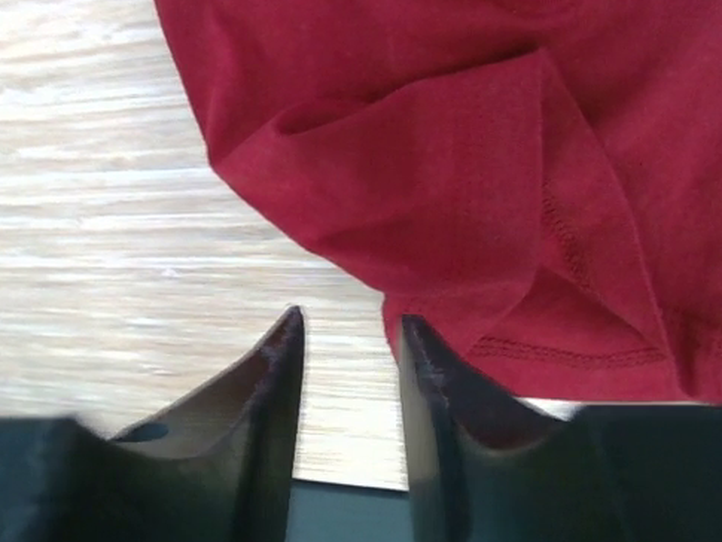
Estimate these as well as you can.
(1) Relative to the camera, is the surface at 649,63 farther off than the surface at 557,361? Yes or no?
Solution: no
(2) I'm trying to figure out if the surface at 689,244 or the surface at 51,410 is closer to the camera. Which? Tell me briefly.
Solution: The surface at 689,244, I think.
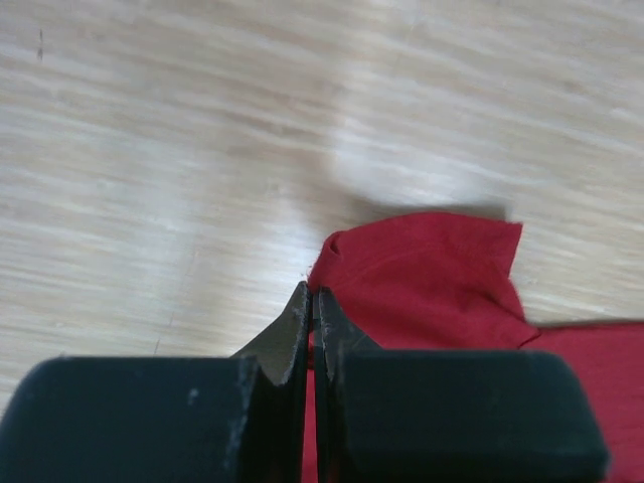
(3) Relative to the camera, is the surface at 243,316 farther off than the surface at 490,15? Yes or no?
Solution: yes
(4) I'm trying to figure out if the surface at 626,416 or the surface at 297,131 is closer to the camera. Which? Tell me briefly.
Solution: The surface at 297,131, I think.
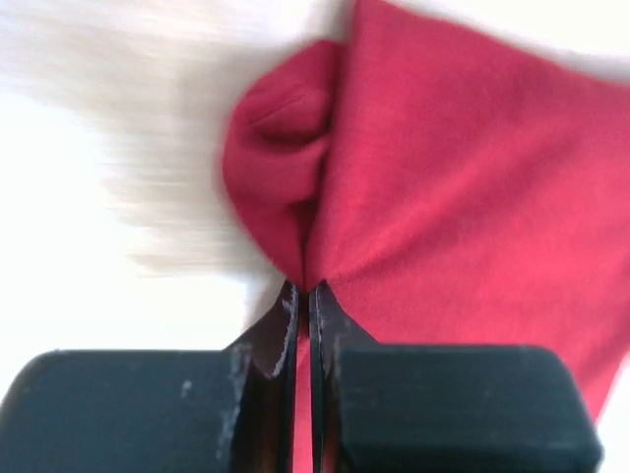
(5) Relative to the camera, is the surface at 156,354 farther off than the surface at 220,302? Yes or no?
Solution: no
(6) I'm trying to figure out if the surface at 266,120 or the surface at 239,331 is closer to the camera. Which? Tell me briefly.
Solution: The surface at 266,120, I think.
